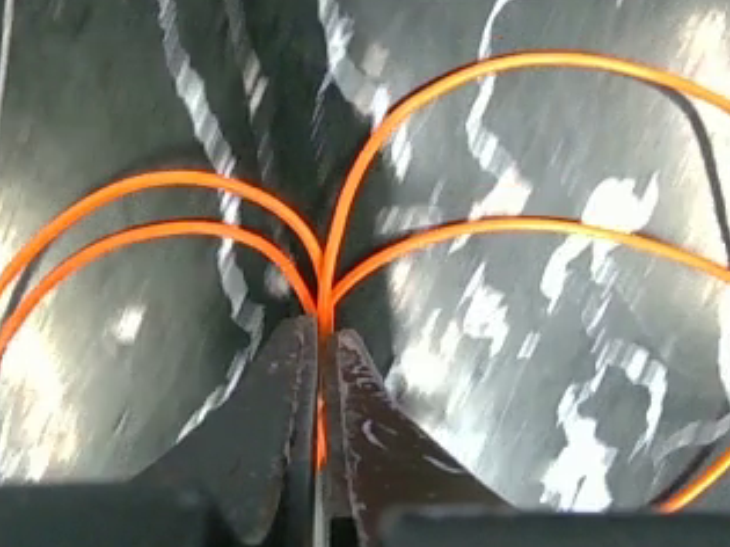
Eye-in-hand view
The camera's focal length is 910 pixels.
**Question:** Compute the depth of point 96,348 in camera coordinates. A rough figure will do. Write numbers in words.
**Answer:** fifteen centimetres

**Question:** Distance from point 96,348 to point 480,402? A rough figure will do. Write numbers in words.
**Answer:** seven centimetres

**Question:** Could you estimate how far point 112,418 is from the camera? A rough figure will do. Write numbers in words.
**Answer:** fifteen centimetres

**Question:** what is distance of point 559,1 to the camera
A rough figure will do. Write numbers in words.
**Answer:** fourteen centimetres

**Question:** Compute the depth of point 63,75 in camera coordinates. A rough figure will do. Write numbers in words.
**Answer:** fourteen centimetres

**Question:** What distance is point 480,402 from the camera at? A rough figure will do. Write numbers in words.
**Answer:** sixteen centimetres

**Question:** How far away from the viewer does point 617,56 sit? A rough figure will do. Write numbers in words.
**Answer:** fifteen centimetres

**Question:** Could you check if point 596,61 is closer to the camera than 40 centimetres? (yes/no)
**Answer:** yes

